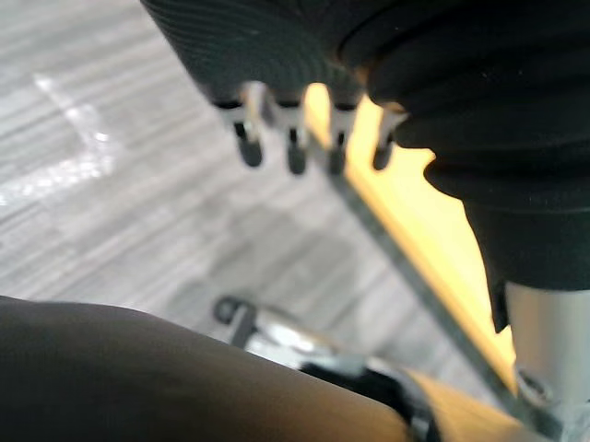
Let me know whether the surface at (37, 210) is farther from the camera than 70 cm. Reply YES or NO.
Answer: NO
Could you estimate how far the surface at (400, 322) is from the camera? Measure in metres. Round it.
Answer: Approximately 0.57 m.
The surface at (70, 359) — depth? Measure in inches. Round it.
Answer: Somewhere near 4 in.
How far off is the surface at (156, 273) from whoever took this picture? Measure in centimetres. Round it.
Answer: Around 50 cm.
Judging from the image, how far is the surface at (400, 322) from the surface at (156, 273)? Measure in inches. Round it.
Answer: Just about 19 in.
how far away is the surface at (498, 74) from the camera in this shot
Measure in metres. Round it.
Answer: 0.05 m.
